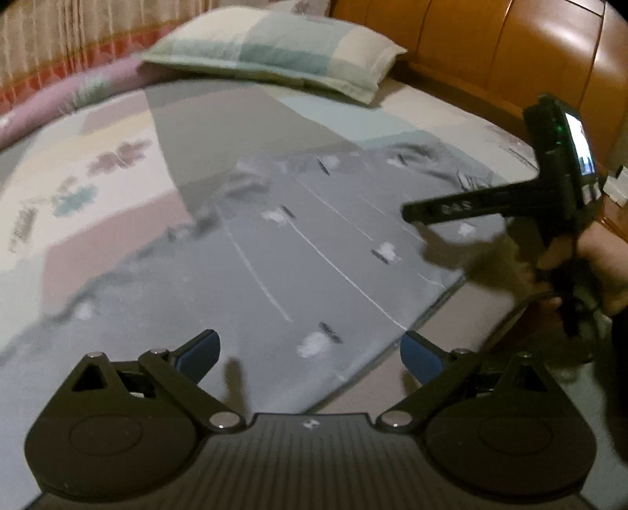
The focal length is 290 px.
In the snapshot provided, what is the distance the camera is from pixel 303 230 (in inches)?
9.66

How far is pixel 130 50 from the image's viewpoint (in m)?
1.46

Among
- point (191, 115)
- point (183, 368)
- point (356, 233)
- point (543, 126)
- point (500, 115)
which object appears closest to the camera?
point (183, 368)

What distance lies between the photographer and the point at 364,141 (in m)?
0.39

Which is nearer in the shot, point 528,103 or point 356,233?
point 356,233

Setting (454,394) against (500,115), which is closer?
(454,394)

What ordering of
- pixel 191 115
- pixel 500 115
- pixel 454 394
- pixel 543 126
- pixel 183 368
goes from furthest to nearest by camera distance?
1. pixel 500 115
2. pixel 191 115
3. pixel 543 126
4. pixel 183 368
5. pixel 454 394

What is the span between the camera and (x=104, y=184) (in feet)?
0.97

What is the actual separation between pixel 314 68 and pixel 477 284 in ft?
1.75

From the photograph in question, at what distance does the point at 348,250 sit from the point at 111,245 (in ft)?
0.71

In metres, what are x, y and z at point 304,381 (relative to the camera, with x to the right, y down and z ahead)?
(-0.004, 0.069, 0.162)

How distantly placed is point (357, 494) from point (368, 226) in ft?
0.77

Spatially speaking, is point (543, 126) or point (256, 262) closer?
point (543, 126)

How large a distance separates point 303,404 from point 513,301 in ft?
0.65

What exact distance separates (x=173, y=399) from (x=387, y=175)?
1.023ft

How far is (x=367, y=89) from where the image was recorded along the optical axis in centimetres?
49.2

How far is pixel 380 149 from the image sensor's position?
0.34m

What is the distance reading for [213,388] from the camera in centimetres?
15.2

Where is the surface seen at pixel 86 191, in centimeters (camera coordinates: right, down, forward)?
(-29.3, -9.6, 28.8)

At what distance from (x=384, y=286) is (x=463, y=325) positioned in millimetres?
69

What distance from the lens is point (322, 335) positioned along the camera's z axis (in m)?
0.18

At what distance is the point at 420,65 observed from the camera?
0.69 meters

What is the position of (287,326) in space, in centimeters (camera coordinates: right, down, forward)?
(-1.6, 4.0, 18.5)
